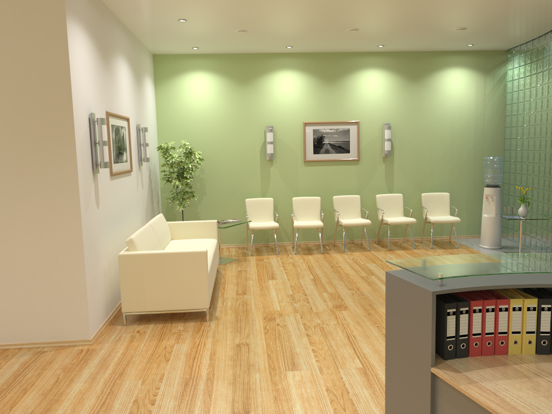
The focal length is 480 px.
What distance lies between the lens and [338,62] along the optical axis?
27.1 ft

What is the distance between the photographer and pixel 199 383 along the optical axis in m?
3.61

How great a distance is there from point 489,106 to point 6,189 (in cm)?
773

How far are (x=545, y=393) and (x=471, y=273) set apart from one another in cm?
57

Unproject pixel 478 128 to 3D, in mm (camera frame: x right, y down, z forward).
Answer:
(3641, -1407, 8576)

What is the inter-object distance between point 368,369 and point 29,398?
8.28ft

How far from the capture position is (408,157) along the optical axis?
28.0 feet

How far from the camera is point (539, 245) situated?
751 cm

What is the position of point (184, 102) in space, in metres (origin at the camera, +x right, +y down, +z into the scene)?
(-1.57, -1.79, 8.16)

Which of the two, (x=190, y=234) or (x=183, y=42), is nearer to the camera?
(x=190, y=234)

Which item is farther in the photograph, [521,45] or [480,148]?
[480,148]

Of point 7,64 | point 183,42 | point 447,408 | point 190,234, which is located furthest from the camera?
point 183,42

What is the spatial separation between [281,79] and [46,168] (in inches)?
194

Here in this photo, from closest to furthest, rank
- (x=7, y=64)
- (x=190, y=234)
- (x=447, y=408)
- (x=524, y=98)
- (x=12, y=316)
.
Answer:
(x=447, y=408) → (x=7, y=64) → (x=12, y=316) → (x=190, y=234) → (x=524, y=98)

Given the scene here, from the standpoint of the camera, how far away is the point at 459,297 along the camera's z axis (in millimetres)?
2362

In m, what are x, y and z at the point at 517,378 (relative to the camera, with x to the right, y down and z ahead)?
(1.07, 0.76, 2.11)

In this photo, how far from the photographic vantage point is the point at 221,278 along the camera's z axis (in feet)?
21.2

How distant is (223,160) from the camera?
27.3 feet

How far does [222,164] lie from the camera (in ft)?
27.3

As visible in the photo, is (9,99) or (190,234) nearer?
(9,99)

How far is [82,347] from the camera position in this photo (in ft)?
14.2

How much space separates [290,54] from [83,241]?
5.26 m

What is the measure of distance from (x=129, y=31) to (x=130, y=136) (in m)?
1.42
